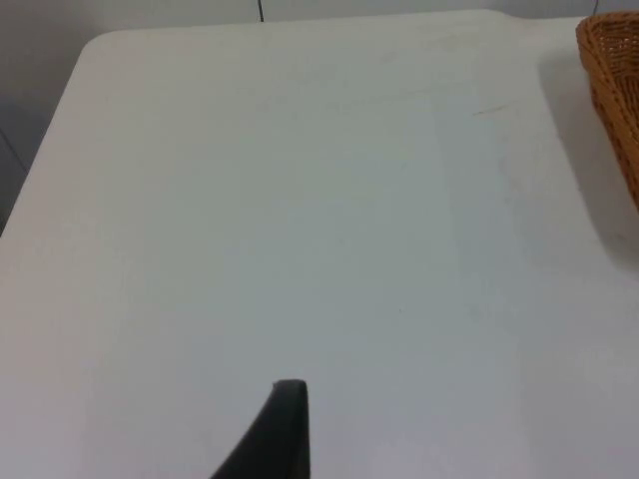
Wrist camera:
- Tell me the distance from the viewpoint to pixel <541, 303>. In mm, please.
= 467
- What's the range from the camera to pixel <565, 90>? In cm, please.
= 63.8
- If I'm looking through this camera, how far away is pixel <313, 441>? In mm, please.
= 406
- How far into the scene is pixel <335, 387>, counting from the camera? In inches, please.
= 16.9
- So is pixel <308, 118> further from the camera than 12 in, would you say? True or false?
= true
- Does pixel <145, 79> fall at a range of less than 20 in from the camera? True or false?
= false
